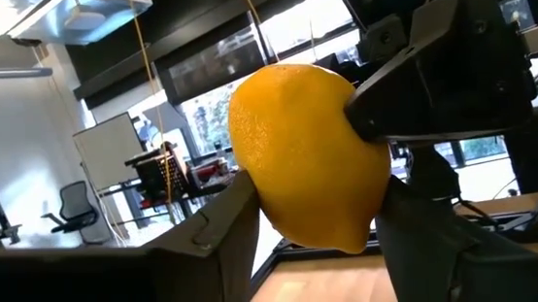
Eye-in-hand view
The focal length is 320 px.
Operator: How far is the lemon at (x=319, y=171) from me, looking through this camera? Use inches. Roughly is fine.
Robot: 3 in
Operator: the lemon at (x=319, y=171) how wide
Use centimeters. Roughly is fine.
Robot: 3 cm
